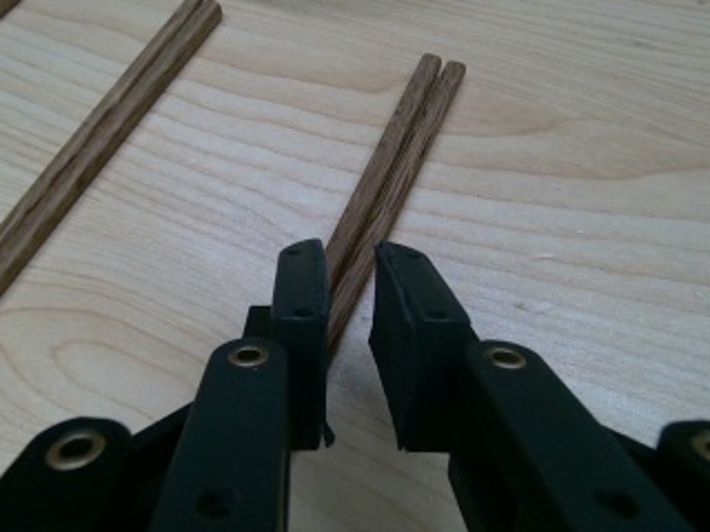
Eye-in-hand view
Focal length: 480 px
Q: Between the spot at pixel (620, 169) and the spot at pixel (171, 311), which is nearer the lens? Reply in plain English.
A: Pretty sure it's the spot at pixel (171, 311).
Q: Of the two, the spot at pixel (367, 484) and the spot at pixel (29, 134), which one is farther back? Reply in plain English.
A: The spot at pixel (29, 134) is the more distant one.
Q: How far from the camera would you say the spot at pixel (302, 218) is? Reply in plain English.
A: 141 millimeters or so.
